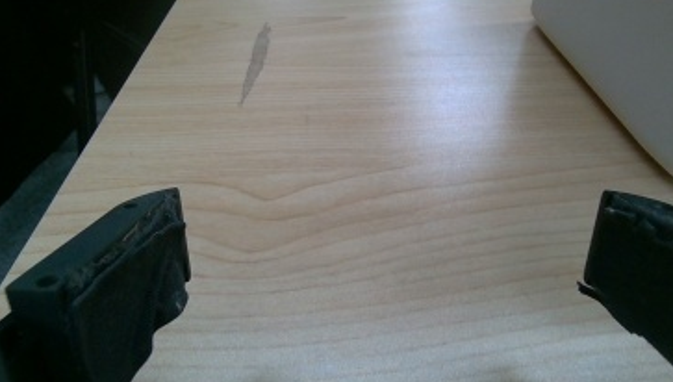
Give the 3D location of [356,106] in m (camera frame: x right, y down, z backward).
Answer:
(0.010, -0.042, -0.202)

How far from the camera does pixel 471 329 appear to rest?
0.396 feet

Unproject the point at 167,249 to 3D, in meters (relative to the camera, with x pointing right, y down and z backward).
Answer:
(-0.033, 0.012, -0.080)

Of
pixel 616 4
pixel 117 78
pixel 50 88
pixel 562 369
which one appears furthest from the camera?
pixel 117 78

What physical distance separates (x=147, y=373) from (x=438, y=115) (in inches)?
6.20

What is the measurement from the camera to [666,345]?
7.2 cm

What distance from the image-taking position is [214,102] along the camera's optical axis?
211 millimetres

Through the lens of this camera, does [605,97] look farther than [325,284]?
Yes

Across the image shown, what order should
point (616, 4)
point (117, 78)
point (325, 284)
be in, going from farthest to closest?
point (117, 78) → point (616, 4) → point (325, 284)

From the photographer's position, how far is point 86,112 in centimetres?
119.5

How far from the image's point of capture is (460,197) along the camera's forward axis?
157mm

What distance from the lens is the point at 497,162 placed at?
0.170 meters

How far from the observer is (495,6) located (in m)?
0.273

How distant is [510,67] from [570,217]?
0.107 meters

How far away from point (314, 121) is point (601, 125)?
0.134m

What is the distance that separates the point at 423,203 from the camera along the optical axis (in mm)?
156

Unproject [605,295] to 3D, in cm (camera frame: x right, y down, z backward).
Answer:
(5.8, 2.3, -8.5)

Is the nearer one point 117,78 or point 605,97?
point 605,97

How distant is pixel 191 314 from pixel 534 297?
0.110m

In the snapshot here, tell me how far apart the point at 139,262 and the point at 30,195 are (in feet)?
4.370

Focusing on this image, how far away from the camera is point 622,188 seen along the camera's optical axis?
156 millimetres

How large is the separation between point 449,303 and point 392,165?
0.065 m

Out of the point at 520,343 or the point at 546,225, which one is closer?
the point at 520,343
